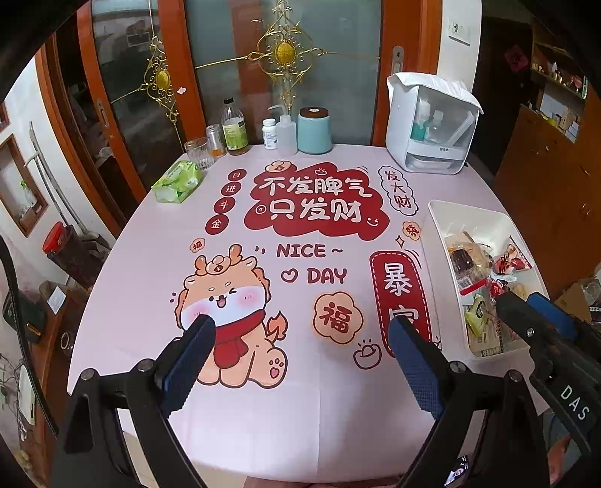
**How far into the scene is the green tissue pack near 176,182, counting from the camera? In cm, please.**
57.0

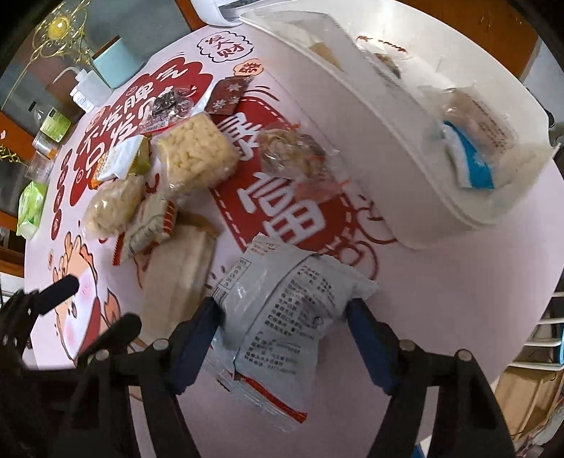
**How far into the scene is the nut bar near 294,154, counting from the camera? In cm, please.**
15.2

